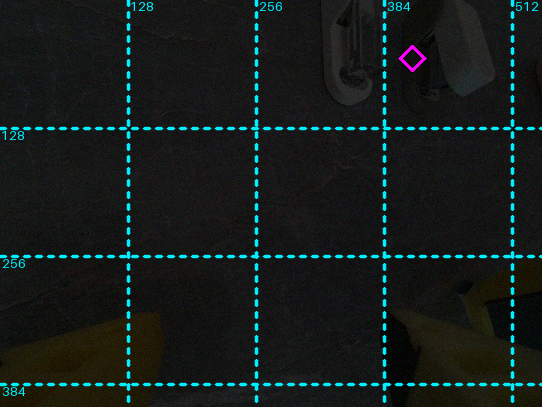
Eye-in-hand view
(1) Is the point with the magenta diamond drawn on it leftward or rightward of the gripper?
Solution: It's right for the point with the magenta diamond drawn on it.
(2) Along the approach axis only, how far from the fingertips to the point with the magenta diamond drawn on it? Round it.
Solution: Roughly 6 inches.
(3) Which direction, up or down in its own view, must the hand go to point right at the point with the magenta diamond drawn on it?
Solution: Up, in the image.
